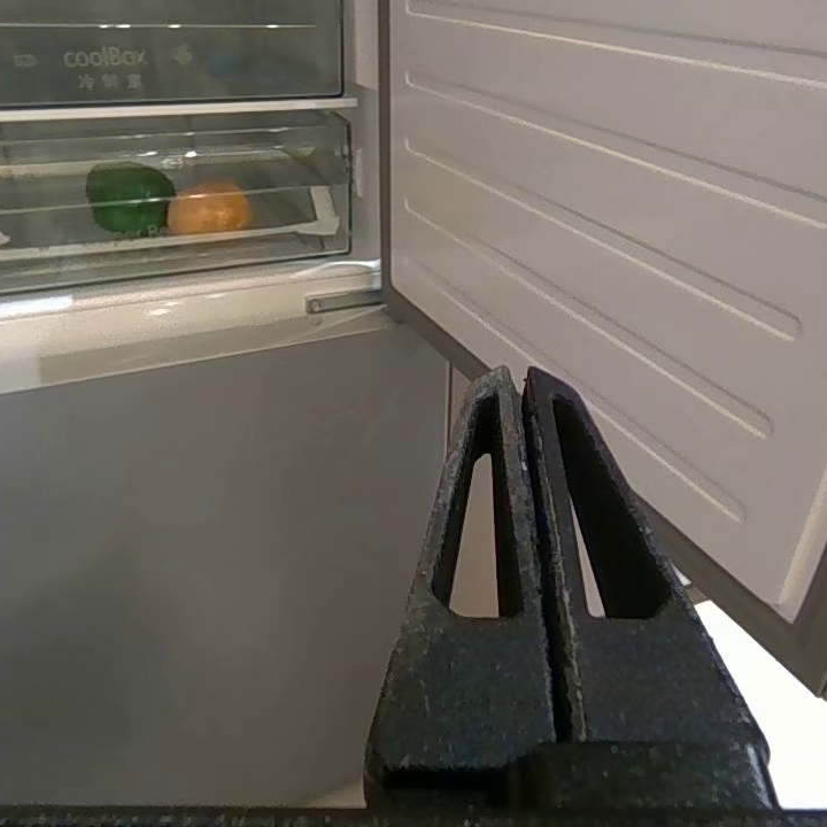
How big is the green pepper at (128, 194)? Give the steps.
True size ≈ 6.9 cm
Edge pixels: (120, 234), (136, 163)
Size in pixels = √((136 - 120)² + (234 - 163)²) = 73 px
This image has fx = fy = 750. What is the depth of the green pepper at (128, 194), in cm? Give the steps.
Depth = focal length · true size / size in pixels = 750 · 6.9 / 73 = 70.9 cm
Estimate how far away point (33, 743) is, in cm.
82.5
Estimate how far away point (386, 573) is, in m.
0.934
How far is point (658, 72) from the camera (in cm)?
37.7
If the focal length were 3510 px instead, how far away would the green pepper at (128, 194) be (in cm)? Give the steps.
Depth = focal length · true size / size in pixels = 3510 · 6.9 / 73 = 331.8 cm
